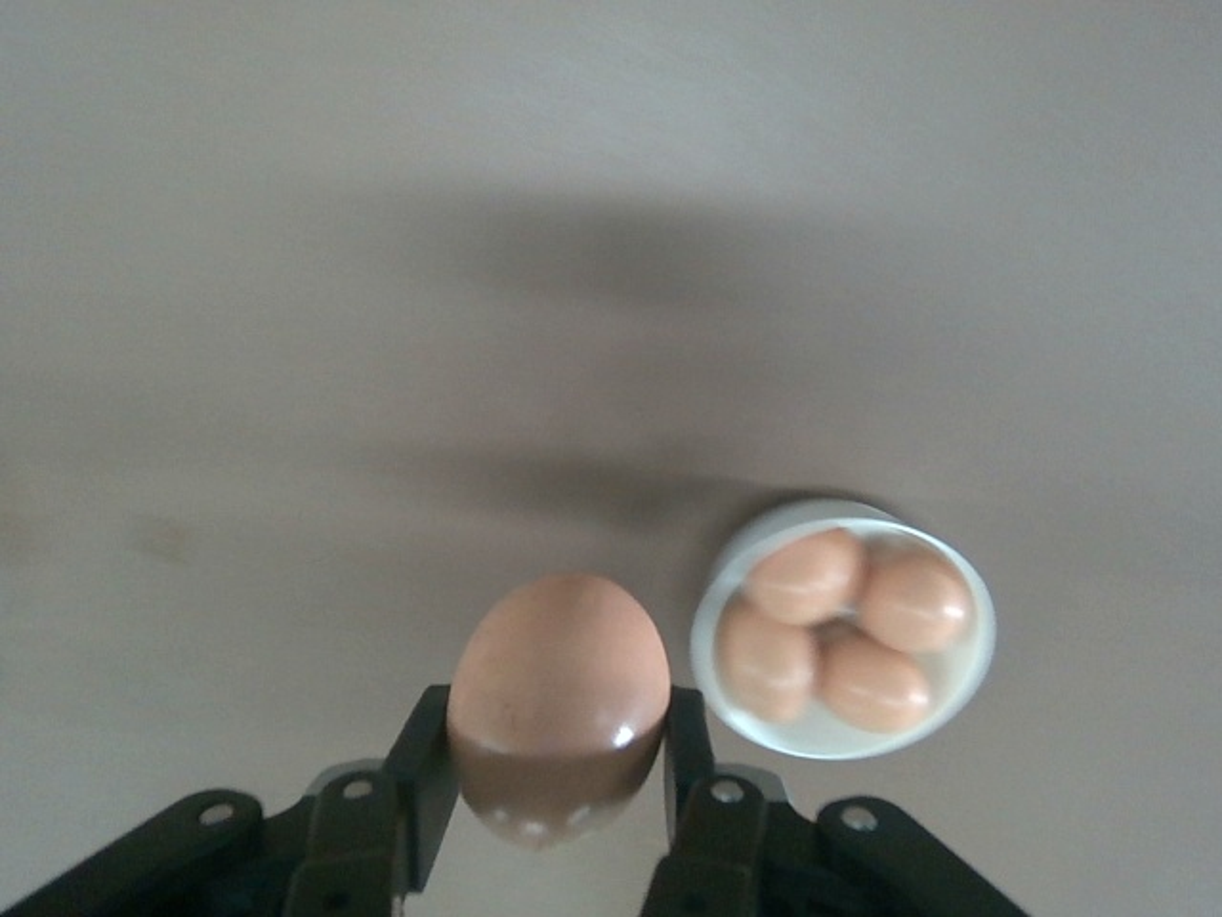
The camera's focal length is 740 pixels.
Which is the more distant of the egg @ (560,698) and the bowl @ (965,681)? Tell me briefly.
Farther: the bowl

Give me the width of the egg @ (560,698), please. Tell me briefly.
Probably around 4.3 centimeters.

